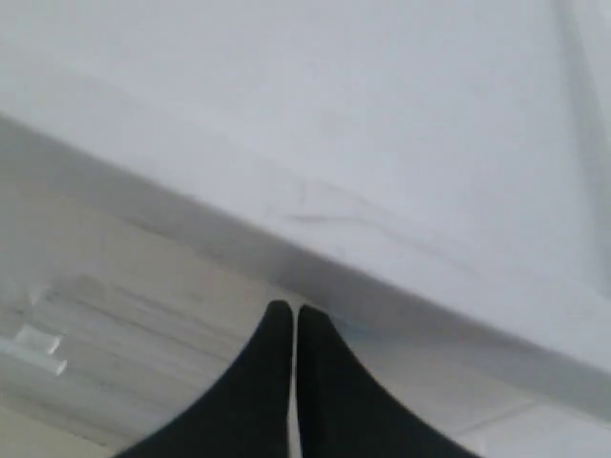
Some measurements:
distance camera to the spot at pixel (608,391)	9.1 centimetres
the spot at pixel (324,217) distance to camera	9.3 centimetres
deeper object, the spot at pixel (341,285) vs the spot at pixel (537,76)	The spot at pixel (537,76)
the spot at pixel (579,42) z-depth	18.2 centimetres
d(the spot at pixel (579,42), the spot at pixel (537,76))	4.3 centimetres
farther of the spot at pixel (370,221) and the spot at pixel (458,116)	The spot at pixel (458,116)
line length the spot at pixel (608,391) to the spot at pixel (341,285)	5.5 centimetres
